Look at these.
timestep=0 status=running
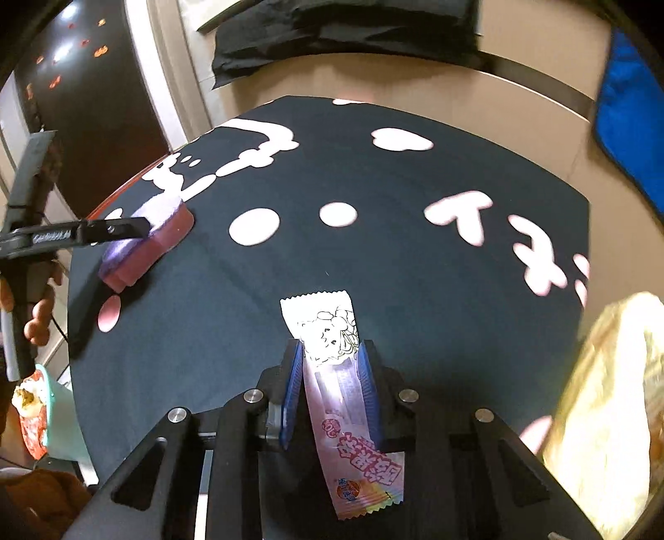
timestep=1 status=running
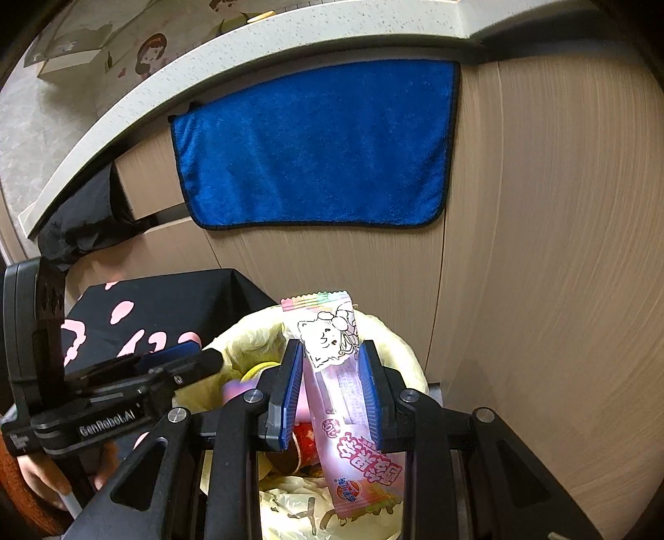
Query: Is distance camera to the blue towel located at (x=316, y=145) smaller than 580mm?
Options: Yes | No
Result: Yes
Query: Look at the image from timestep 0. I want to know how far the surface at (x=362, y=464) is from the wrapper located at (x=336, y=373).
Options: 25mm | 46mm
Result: 46mm
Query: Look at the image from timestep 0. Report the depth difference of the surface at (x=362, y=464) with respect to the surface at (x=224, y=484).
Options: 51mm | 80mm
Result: 51mm
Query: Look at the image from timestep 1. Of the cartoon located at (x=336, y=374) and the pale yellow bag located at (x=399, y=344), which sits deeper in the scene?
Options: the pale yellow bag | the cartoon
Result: the pale yellow bag
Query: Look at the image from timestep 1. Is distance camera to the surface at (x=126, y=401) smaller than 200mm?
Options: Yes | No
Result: Yes
